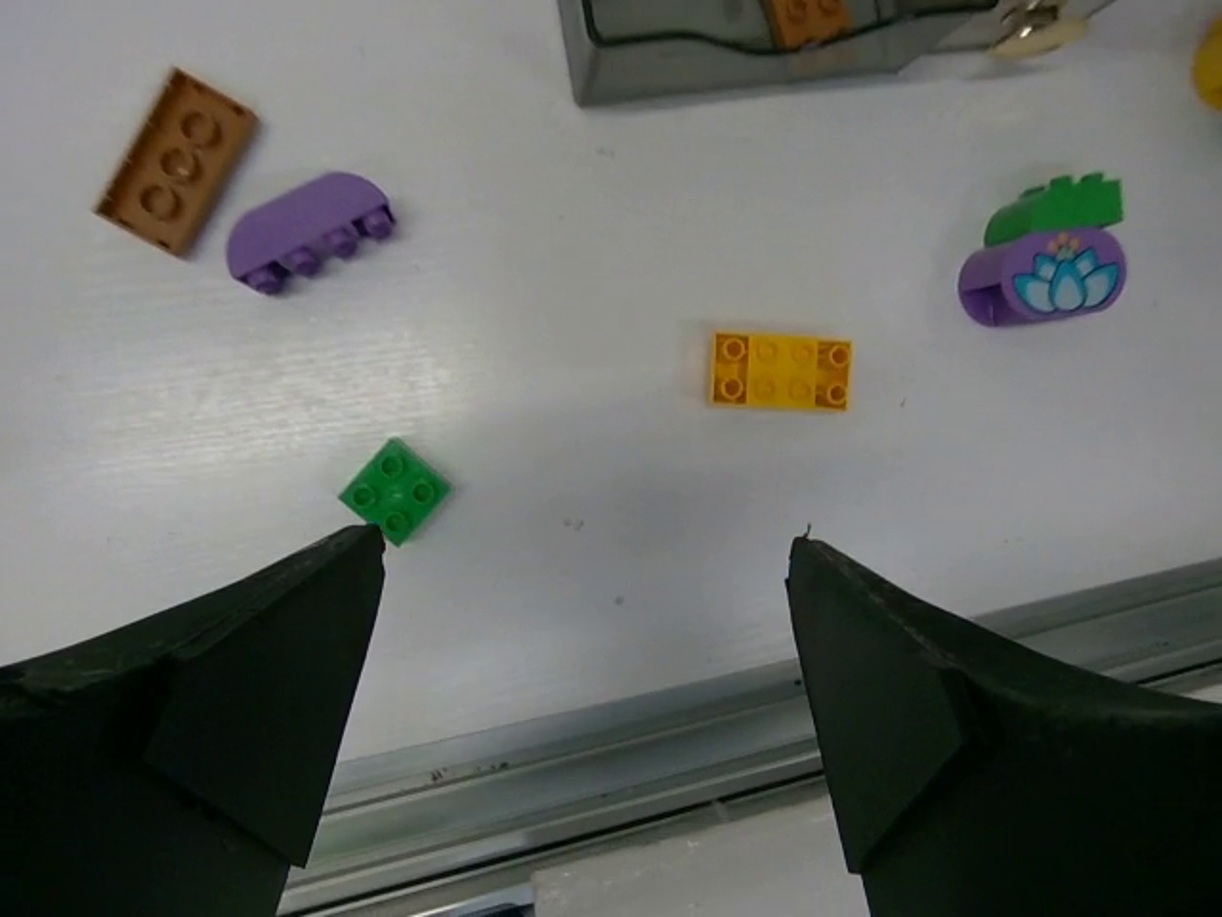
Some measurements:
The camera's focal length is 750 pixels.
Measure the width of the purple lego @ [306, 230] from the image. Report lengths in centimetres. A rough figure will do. 3
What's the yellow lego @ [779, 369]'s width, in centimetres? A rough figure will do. 3
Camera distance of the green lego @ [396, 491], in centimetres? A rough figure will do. 30
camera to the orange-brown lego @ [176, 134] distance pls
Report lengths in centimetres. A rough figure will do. 28
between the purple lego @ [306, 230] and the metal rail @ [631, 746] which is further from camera metal rail
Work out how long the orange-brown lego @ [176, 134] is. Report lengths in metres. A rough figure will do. 0.06
